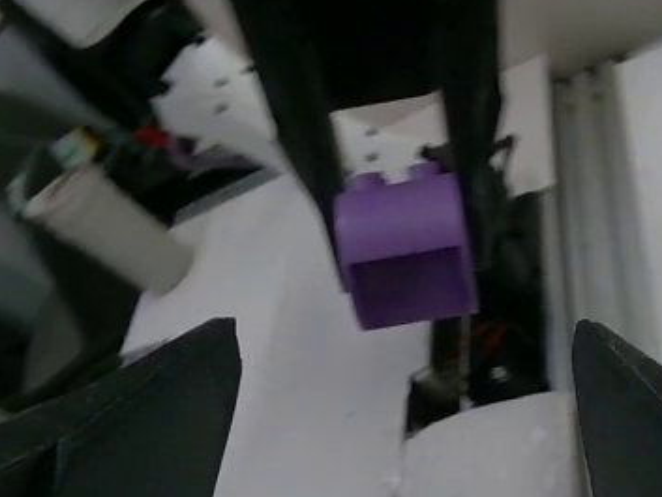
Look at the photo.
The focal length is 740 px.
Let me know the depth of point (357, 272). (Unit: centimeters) Its depth is about 19.2 cm.
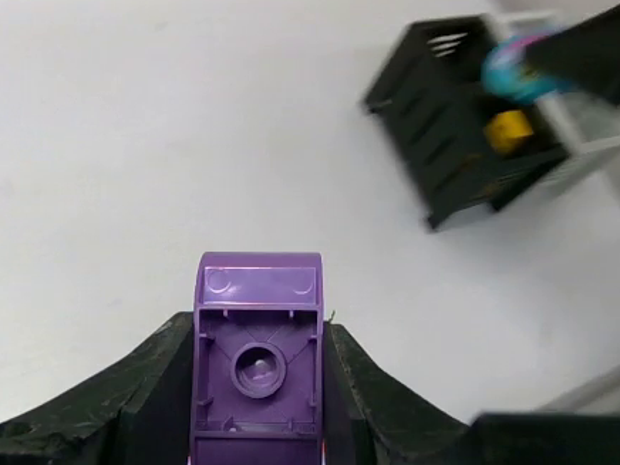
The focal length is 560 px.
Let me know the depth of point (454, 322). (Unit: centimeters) Its depth is about 60.0 cm.
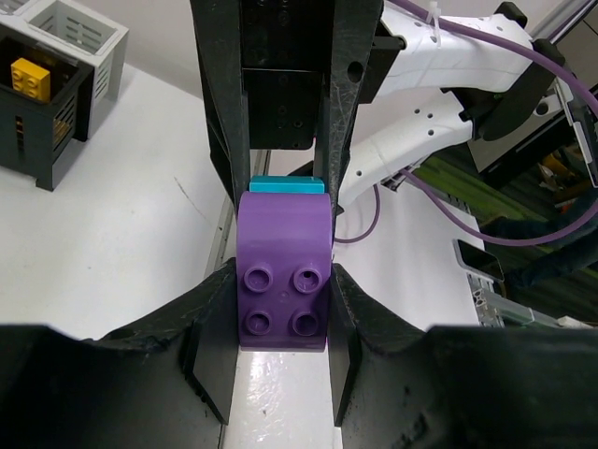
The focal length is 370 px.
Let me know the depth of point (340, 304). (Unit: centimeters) Its depth is about 9.8 cm.
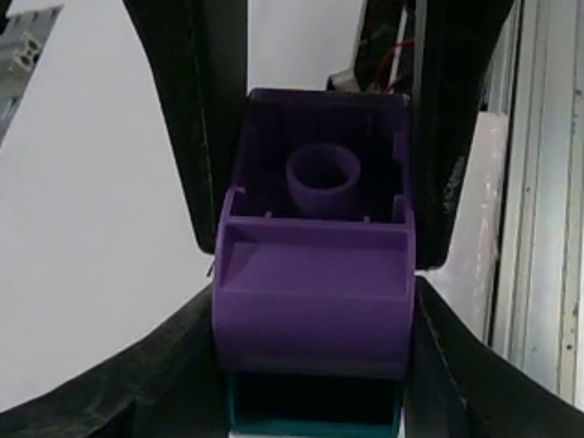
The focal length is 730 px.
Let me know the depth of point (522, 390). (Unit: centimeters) Its depth is about 8.6 cm.
